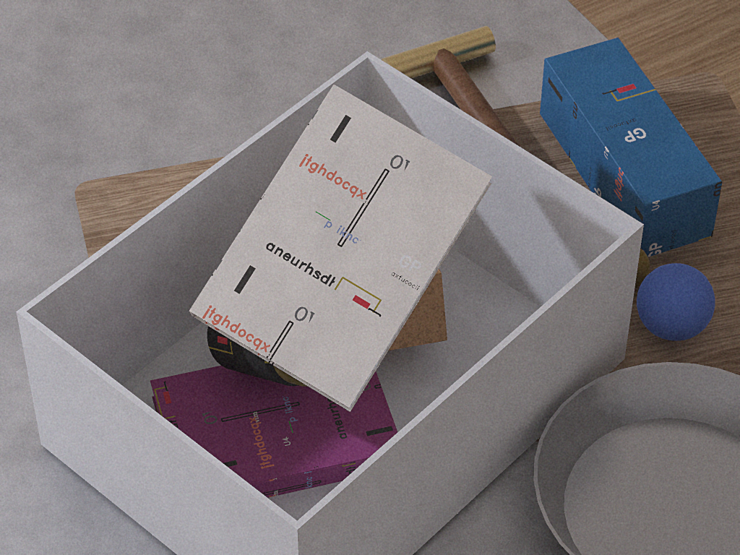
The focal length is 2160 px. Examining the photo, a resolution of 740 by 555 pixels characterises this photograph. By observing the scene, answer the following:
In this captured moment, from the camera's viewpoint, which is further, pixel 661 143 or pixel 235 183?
pixel 661 143

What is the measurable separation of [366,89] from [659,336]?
1.088 ft

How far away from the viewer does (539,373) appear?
5.650 feet

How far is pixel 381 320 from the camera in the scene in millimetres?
1680

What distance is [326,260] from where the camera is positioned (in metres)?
1.69

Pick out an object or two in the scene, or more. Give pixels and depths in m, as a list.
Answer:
- box (629,144): 1.920 m
- book (341,247): 1.693 m

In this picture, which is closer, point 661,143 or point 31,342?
point 31,342

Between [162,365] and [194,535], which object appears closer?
[194,535]

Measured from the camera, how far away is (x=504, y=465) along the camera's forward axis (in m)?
1.77

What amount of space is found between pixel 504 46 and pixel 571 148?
0.17m

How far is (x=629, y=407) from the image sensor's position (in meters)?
1.80

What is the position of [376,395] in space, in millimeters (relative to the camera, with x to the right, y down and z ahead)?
(5, 98, 1792)

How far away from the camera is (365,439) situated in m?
1.76

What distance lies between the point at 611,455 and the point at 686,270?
0.575 feet

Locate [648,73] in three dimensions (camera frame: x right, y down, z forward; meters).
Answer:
(0.442, -0.324, 3.422)

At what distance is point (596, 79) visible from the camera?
1.98 meters

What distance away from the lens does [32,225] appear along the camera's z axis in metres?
1.96

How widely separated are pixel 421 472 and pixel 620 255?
0.24 metres
